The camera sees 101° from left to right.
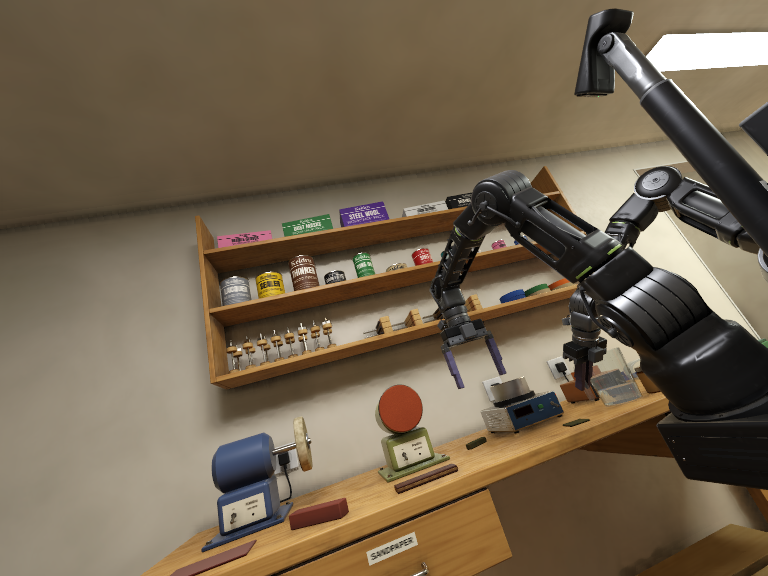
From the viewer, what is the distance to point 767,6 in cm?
144.8

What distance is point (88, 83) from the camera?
3.179ft

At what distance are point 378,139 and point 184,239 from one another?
3.265ft

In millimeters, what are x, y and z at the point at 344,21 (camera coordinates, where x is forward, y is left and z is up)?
(1017, 126, 851)

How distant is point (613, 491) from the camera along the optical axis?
4.113ft

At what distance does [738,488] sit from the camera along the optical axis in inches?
52.20

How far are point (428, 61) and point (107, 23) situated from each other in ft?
3.266

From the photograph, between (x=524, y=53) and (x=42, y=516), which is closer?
(x=42, y=516)

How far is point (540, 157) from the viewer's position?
198.7 centimetres

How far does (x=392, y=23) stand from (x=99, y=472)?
1782mm

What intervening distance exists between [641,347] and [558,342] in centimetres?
110.0

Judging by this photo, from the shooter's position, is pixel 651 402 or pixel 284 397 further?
pixel 284 397

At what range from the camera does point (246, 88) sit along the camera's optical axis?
1.115m

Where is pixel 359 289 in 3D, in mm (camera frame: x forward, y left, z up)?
(1359, 104, -6)

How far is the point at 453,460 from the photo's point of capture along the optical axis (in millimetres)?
876

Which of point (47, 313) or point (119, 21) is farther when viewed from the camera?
point (47, 313)

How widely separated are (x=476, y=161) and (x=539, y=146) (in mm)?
403

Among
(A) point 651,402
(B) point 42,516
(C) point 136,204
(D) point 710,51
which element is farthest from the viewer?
(D) point 710,51

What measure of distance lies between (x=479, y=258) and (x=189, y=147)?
1281 mm

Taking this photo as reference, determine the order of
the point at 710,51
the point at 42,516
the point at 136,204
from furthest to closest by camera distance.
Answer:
the point at 710,51, the point at 136,204, the point at 42,516

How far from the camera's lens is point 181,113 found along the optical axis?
112.7 centimetres

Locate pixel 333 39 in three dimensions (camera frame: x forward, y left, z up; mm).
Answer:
(1055, 167, 822)

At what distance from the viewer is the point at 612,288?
1.609ft
